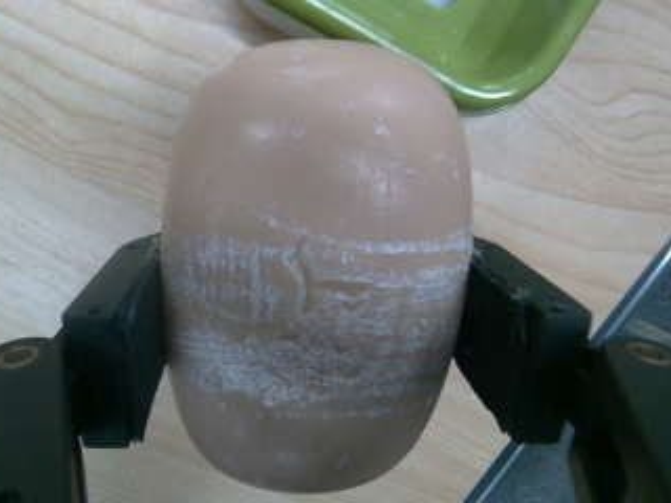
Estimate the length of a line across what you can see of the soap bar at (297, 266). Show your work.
Actual size ≈ 5.4 cm
Edges: (162, 266), (466, 266)
Size in pixels = 466 - 162 = 304 px
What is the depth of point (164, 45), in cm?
13.4
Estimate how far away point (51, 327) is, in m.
0.168
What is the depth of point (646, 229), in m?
0.168
